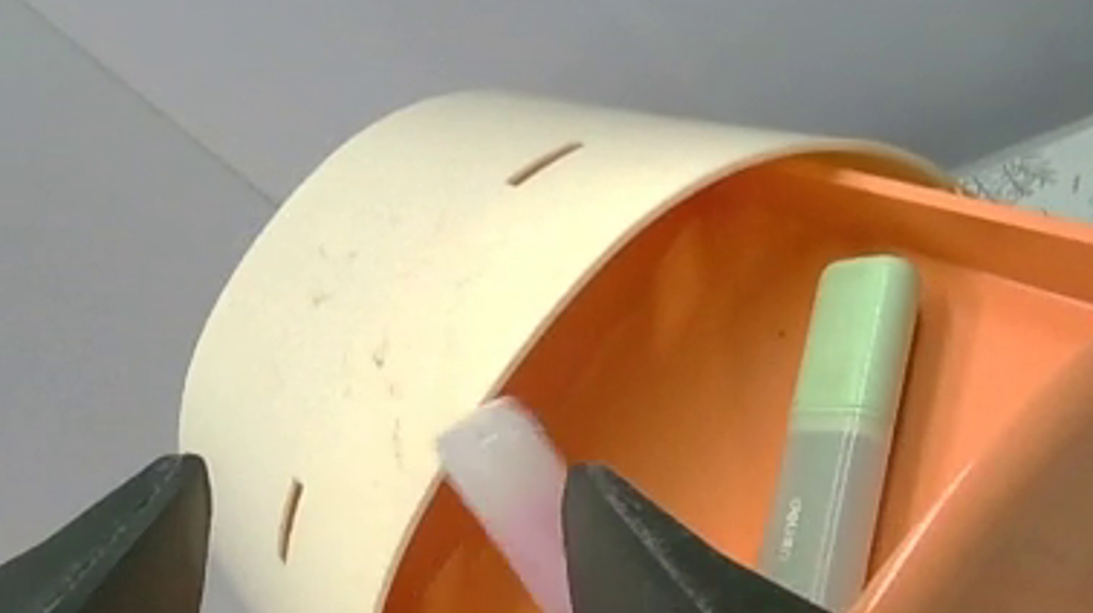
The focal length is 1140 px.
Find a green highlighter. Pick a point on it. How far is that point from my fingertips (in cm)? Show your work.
Where the fingertips would meet: at (383, 486), depth: about 14.9 cm
Green highlighter: at (842, 412), depth: about 25.0 cm
Ahead = object depth - fingertip depth = 25.0 - 14.9 = 10.1 cm
Right of the fingertips: about 10.0 cm
Down from the fingertips: about -0.4 cm
Total distance = sqrt(ahead^2 + right^2 + down^2) = sqrt(10.1^2 + 10.0^2 + (-0.4)^2) = 14.2 cm
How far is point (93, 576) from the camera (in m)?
0.100
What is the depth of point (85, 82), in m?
0.591
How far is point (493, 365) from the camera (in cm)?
24.7
